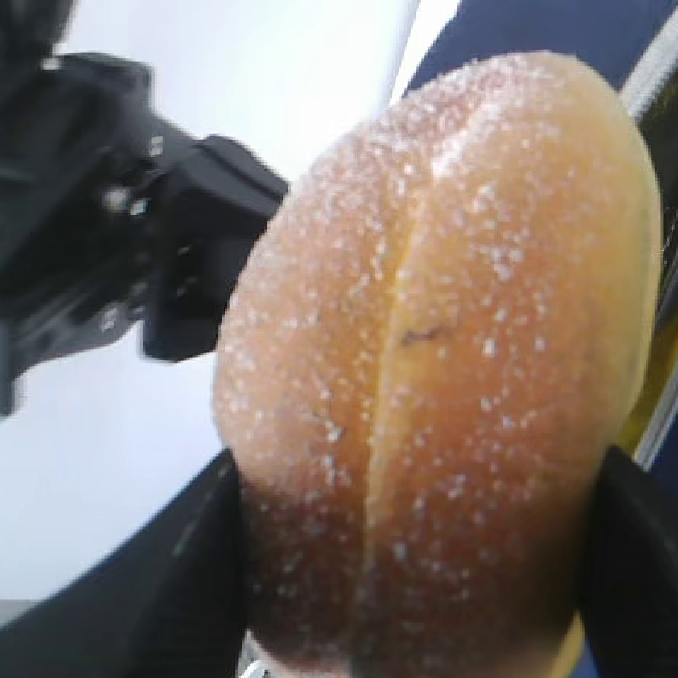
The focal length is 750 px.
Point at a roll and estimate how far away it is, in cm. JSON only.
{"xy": [436, 351], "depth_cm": 9.3}
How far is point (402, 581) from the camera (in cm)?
9.6
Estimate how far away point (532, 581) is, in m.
0.099
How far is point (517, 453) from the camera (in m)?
0.094
